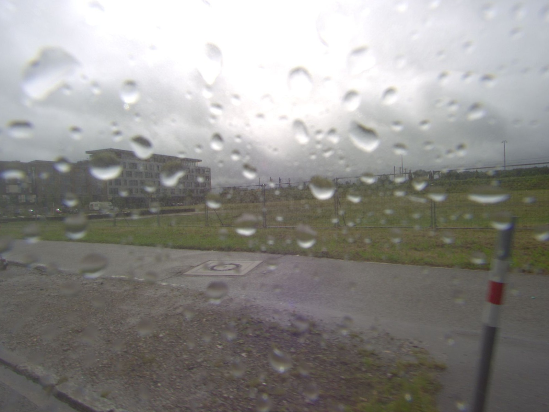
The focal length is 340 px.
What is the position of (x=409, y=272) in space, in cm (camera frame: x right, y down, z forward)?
(238, 112, 592)

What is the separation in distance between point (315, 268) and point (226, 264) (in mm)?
2004

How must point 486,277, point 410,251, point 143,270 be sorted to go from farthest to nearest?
point 410,251 → point 143,270 → point 486,277

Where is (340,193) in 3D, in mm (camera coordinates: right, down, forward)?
(2593, -459, 13182)

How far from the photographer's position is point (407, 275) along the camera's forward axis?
570 cm

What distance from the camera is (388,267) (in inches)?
250

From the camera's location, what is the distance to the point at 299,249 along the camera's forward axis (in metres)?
8.25

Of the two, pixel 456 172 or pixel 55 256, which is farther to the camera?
pixel 456 172

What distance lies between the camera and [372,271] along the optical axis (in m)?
6.11

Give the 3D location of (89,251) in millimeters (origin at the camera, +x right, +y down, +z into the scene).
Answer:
(-5627, 1332, 10215)

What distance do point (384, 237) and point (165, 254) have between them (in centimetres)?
617

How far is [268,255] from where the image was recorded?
801cm

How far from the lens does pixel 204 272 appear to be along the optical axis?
256 inches

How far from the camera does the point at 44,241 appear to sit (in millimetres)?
13468

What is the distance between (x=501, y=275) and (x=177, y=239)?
376 inches

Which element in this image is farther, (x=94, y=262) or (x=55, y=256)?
(x=55, y=256)

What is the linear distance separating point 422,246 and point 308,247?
2.68m

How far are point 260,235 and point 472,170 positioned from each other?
275 inches

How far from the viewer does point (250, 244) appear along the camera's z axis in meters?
9.37

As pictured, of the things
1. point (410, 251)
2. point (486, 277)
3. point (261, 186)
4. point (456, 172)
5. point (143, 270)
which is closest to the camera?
point (486, 277)

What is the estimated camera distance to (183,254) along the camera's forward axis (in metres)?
8.79

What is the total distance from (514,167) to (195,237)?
10.2 m

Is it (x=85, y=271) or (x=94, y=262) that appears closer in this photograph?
(x=85, y=271)
